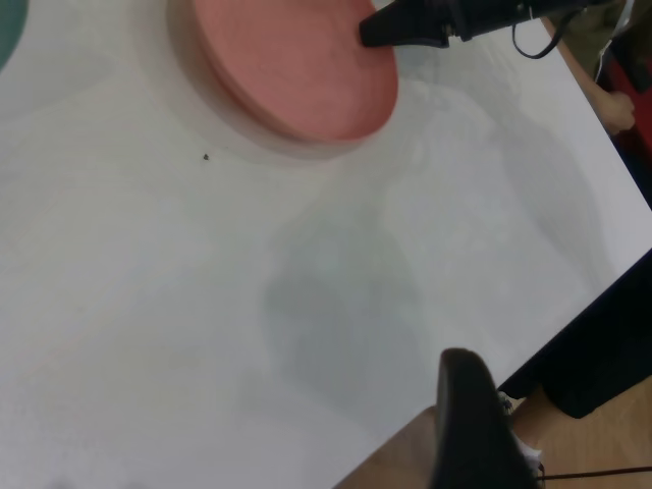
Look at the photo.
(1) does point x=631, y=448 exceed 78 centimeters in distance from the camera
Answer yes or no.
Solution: Yes.
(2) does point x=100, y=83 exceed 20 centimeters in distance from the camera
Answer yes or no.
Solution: Yes.
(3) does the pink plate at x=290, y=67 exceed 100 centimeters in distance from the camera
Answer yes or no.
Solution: No.
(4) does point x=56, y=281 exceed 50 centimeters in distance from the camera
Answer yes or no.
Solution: No.
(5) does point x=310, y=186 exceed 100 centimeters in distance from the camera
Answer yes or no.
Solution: No.
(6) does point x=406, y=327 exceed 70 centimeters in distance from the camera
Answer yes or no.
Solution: No.
